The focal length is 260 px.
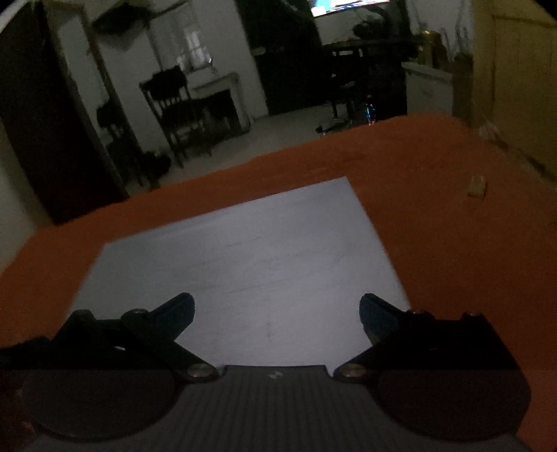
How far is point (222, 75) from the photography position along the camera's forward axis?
2.805 m

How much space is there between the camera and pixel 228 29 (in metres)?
2.413

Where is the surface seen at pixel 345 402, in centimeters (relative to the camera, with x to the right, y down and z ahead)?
(1.4, 3.3, 4.4)

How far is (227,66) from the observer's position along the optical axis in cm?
275.2

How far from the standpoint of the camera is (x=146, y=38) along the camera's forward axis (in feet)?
7.047

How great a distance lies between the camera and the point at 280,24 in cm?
237.4

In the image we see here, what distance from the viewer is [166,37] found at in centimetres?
225.8

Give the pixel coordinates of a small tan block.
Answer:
(476, 186)

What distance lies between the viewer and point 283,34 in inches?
97.61

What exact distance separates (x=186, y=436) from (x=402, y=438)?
41 mm

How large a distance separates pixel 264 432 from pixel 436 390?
1.46 inches

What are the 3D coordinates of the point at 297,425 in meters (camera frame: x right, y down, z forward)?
(0.004, 0.035, 0.040)

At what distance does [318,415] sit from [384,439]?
1.4 centimetres

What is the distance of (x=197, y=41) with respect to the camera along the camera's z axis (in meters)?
2.426
